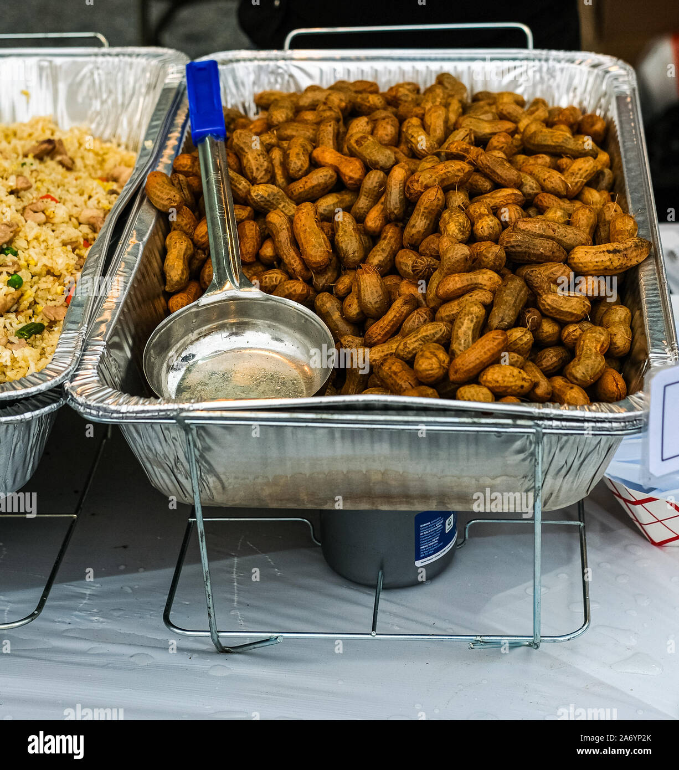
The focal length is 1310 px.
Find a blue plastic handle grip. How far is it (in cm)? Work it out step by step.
Position in the image: (205, 101)
Endpoints: (201, 61), (208, 135)
Size in the image = √((208 - 201)² + (135 - 61)²) = 74 px
True size ≈ 4.8 cm
Depth = focal length × true size / size in the image = 1310 × 4.8 / 74 = 85.0 cm
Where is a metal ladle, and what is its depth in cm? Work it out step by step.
Position in the image: (231, 303)
Endpoints: (194, 63), (247, 398)
Size in the image = √((247 - 194)² + (398 - 63)²) = 339 px
True size ≈ 21.4 cm
Depth = focal length × true size / size in the image = 1310 × 21.4 / 339 = 82.7 cm
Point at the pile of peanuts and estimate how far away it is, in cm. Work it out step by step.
Position in the image: (427, 238)
Endpoints: (154, 173), (627, 311)
Size in the image = √((627 - 154)² + (311 - 173)²) = 493 px
True size ≈ 31.8 cm
Depth = focal length × true size / size in the image = 1310 × 31.8 / 493 = 84.5 cm
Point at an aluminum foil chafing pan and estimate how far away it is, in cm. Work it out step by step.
Position in the image: (380, 424)
Endpoints: (140, 461), (653, 207)
Size in the image = √((653 - 140)² + (461 - 207)²) = 572 px
True size ≈ 32.1 cm
Depth = focal length × true size / size in the image = 1310 × 32.1 / 572 = 73.5 cm
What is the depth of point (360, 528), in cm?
81.1
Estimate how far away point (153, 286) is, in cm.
84.4
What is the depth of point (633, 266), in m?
0.811
